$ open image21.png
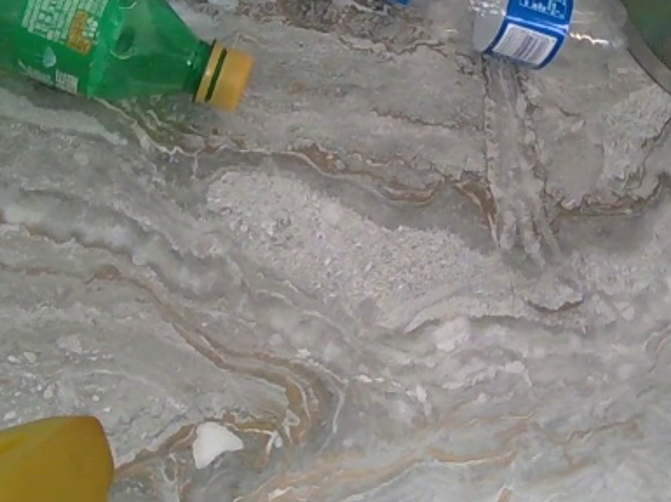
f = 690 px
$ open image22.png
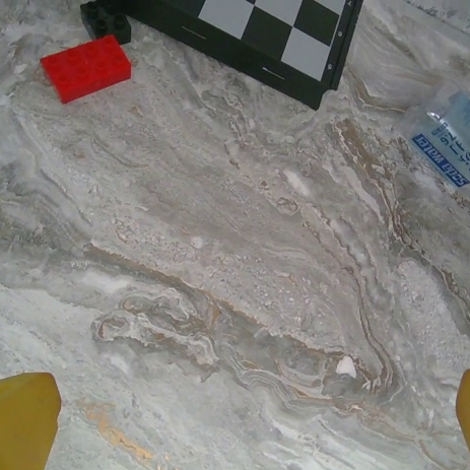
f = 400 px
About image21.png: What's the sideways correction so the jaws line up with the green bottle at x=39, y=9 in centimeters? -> 17 cm to the left
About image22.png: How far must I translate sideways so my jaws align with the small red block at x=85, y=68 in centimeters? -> 14 cm to the left
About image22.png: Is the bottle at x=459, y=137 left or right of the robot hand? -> right
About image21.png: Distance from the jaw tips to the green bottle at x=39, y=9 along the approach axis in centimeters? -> 21 cm
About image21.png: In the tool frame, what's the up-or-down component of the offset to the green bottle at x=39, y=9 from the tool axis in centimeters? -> 2 cm up
